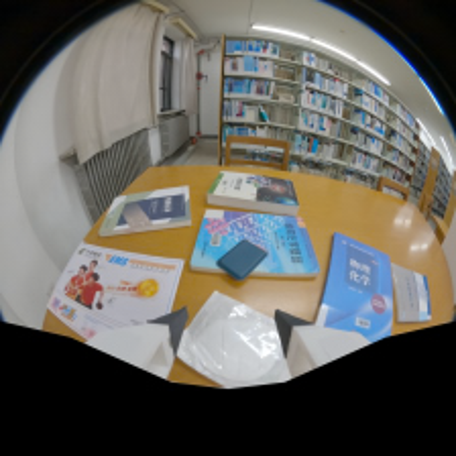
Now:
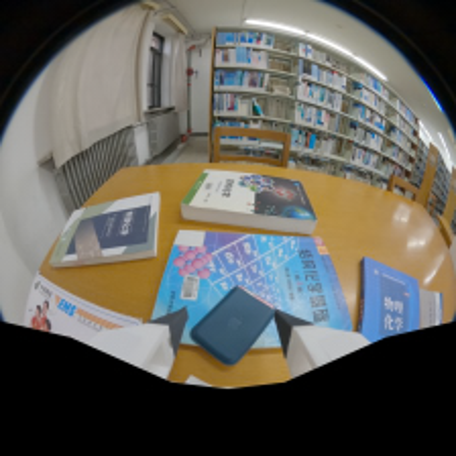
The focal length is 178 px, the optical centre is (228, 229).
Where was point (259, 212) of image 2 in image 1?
[259, 200]
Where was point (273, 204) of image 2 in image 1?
[269, 195]
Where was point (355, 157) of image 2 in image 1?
[355, 161]
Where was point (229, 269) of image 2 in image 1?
[239, 231]
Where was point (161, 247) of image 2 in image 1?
[194, 220]
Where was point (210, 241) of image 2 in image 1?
[227, 216]
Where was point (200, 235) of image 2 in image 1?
[220, 212]
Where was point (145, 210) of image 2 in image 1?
[181, 197]
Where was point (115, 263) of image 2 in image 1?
[161, 230]
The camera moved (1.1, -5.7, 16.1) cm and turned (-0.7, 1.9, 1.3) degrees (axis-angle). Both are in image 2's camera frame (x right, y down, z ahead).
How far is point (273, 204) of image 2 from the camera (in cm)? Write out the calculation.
Match in image 1: (269, 195)
Lens distortion: small
Corrected for the turn = (269, 195) rotated by (0.7, -1.9, -1.3) degrees = (262, 192)
Disparity in y = 192 - 204 = -12 px
Pixels from centre = 192 - 229 = -37 px
Depth = (focal length × move down - pixels from centre × move ahead) / disparity = (178 × (-5.7) - (-37) × 16.1) / (-12) = (-1014.6 - (-595.7)) / (-12) = -418.9 / (-12) = 34.9 cm
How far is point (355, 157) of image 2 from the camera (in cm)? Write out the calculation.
Match in image 1: (355, 161)
Lens distortion: too large to triangulate
Depth by eye ≈ 190.3 cm
